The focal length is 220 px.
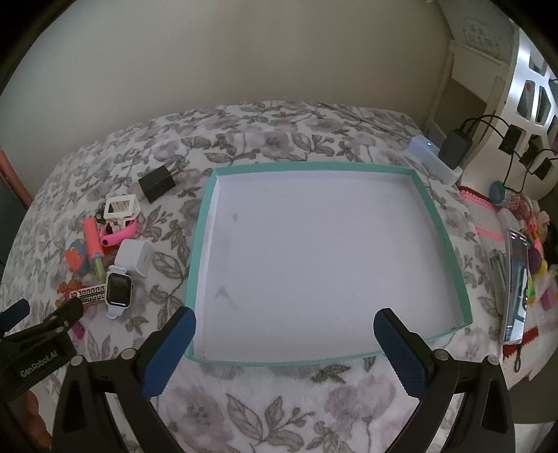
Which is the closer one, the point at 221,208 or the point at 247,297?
the point at 247,297

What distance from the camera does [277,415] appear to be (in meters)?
0.150

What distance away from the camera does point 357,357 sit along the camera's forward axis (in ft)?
0.540

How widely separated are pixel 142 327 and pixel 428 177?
47.5 centimetres

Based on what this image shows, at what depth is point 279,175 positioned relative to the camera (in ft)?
0.915

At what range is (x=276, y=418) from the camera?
148mm

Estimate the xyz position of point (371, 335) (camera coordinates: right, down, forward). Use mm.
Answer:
(86, 88, 183)

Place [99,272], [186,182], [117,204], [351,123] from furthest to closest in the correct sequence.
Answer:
[351,123]
[186,182]
[117,204]
[99,272]

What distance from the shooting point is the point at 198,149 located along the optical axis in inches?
13.35

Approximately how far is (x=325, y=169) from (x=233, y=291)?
0.194m

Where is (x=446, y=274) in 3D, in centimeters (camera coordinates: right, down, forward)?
(20.1, 3.6, 20.6)

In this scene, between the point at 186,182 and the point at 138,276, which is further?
the point at 186,182

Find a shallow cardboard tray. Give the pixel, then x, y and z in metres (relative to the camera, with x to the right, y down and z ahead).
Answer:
(438, 223), at (0.202, -0.028, 0.225)

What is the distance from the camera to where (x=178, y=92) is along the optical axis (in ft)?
1.371

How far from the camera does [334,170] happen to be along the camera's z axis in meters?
0.273

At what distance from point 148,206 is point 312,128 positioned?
0.319 m

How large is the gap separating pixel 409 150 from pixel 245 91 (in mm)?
411

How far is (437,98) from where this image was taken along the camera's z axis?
36.6 cm
